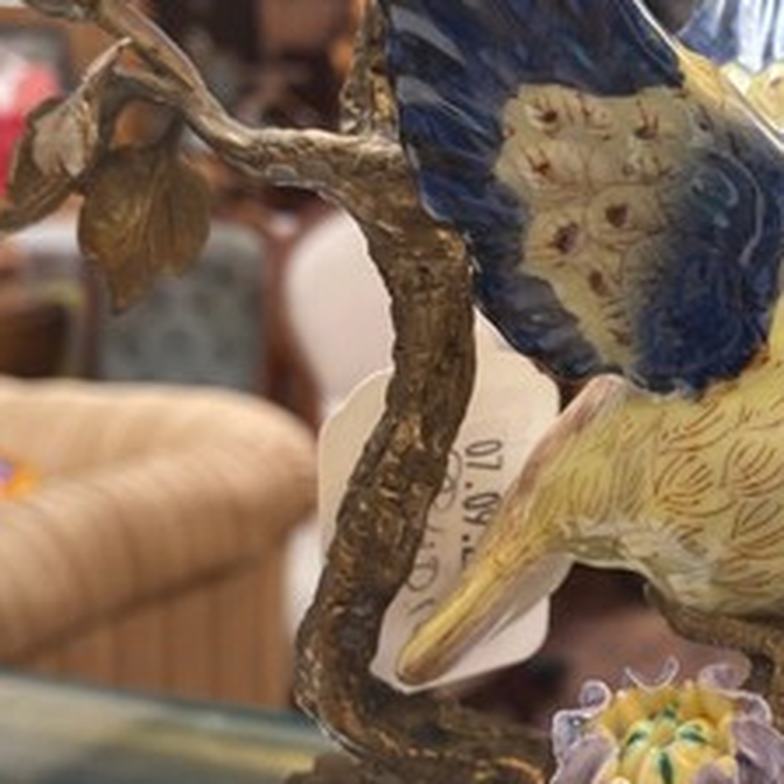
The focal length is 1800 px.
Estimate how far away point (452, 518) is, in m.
0.525
